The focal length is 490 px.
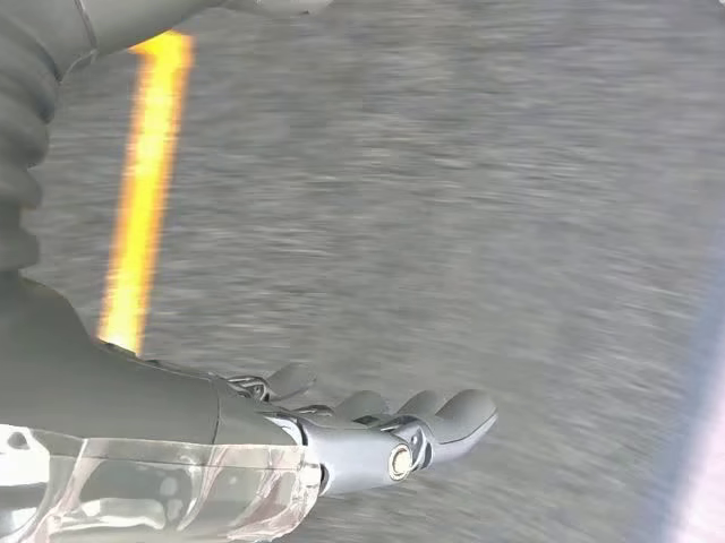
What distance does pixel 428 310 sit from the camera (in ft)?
1.605

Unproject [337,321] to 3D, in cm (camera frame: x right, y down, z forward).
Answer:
(-2.6, 5.2, 50.6)

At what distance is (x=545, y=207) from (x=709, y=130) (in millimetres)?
161

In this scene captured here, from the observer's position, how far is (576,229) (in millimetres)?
464

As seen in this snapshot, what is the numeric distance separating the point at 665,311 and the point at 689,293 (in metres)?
0.027

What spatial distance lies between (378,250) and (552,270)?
0.171 m

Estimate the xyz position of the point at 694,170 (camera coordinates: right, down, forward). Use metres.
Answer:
(0.309, -0.094, 0.443)

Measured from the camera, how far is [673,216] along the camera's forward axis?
1.470 feet

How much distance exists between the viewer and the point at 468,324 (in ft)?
1.582

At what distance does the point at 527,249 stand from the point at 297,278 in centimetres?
23.4

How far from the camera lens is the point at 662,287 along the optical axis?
0.451 m

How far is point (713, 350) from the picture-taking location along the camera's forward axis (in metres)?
0.444

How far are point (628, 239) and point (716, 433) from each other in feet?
0.657

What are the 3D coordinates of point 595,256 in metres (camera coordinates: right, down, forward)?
(0.223, -0.015, 0.461)

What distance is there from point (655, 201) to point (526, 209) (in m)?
0.118

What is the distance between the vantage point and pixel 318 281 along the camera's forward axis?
50.9cm

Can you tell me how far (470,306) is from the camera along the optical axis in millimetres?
482

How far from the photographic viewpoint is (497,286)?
1.565 feet
